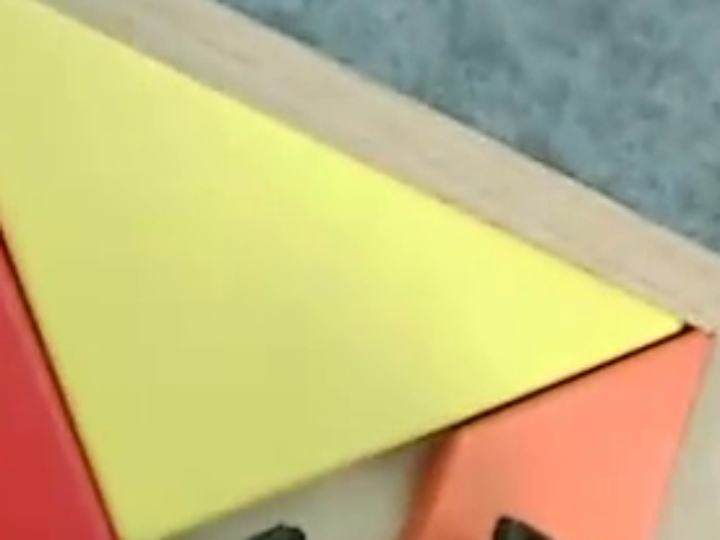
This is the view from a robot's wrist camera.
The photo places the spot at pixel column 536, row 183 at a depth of 6 in.
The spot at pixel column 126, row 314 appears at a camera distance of 5 in.
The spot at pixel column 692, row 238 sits 6 in from the camera.
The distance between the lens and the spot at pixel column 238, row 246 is 5 in.
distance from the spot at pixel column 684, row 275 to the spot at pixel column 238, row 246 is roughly 2 in
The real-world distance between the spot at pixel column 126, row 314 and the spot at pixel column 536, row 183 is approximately 2 in.
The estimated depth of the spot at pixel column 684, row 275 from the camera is 6 in.
